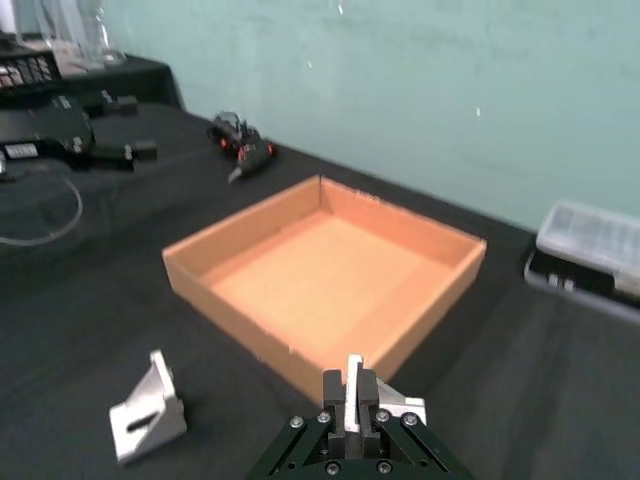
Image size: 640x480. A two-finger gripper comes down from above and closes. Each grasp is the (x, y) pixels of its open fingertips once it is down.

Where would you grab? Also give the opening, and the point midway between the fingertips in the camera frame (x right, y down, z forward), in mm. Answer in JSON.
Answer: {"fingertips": [[146, 363], [169, 472]], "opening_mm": 82, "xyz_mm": [-101, 106, 242]}

